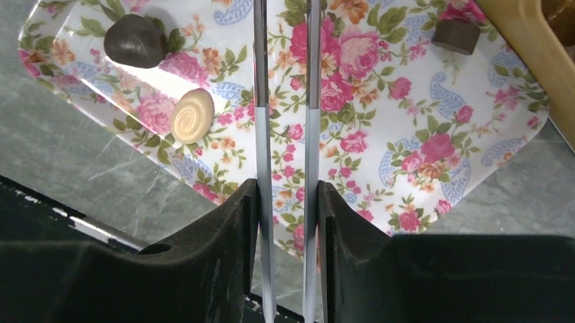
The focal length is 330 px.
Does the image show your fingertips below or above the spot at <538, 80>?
The fingertips appear below the spot at <538, 80> in the image.
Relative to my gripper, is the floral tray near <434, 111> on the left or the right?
Going by the photo, right.
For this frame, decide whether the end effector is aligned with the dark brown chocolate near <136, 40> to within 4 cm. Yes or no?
No
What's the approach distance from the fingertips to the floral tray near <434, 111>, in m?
0.09 m or so.
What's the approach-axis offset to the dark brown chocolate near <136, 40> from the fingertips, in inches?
3 in.
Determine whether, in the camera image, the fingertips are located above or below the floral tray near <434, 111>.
In the camera image, the fingertips are below the floral tray near <434, 111>.
